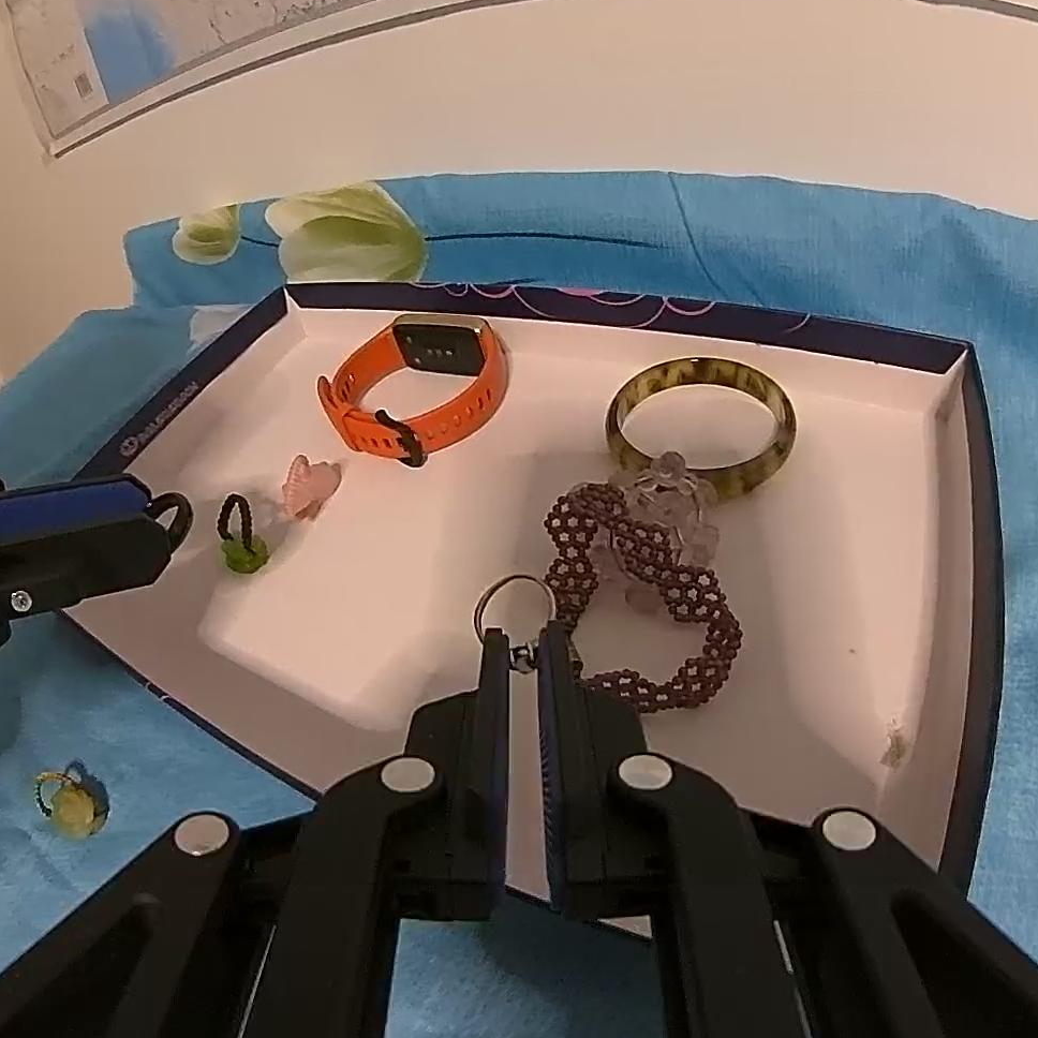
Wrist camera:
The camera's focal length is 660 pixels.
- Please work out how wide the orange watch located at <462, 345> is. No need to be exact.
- 67mm
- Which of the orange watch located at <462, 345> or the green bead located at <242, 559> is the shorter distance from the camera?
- The green bead
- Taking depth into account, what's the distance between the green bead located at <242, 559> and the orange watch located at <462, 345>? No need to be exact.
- 112mm
